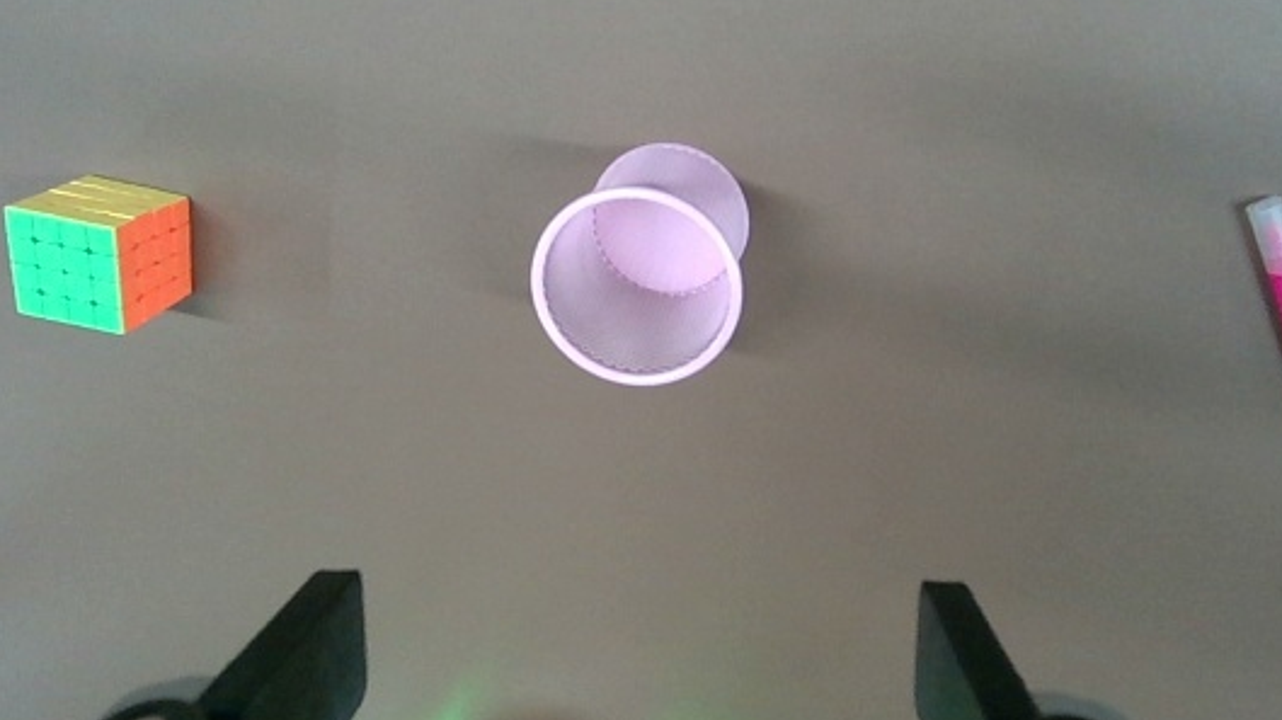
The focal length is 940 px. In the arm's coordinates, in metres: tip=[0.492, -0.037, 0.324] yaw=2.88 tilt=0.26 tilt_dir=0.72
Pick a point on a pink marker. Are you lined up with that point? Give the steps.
Pink marker: pixel (1271, 229)
Going straight down, the gripper lands at: (770, 212)
Gap right in the image ~ 0.237 m
Gap up in the image ~ -0.005 m
Image right, in the arm's axes = (cos(yaw), sin(yaw)) = (cos(2.88), sin(2.88)) = (-0.966, 0.259)
Image up, in the arm's axes = (-sin(yaw), cos(yaw)) = (-0.259, -0.966)
Move = gap right * image right + gap up * image up = 0.237 * (-0.966, 0.259) + (-0.005) * (-0.259, -0.966) = (-0.228, 0.066) m
Target = tip + move = (0.492, -0.037) + (-0.228, 0.066) = (0.264, 0.029) m
Length of the move = sqrt((-0.228)**2 + 0.066**2) = 0.237 m
Lined up (within 0.02 m)? 0.237 >= 0.02, so no
